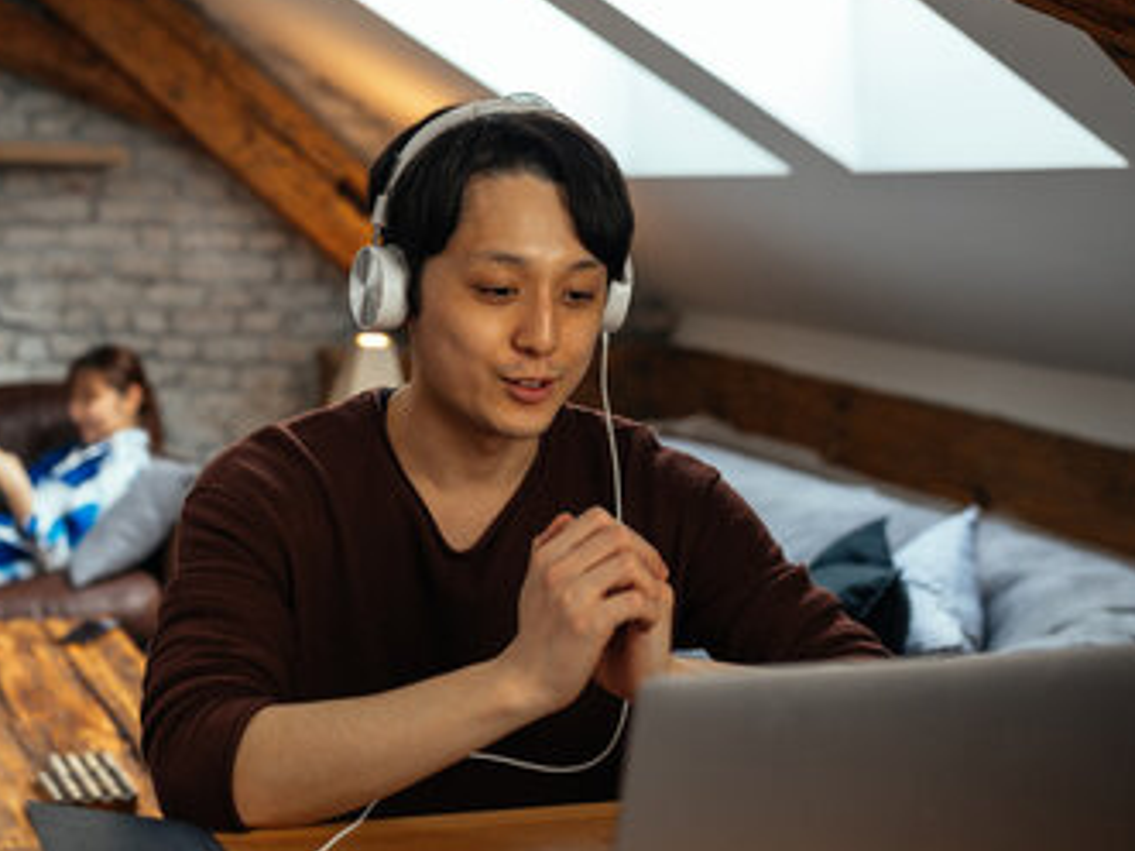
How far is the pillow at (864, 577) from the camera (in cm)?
283.4
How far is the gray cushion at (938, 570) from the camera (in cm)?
299.4
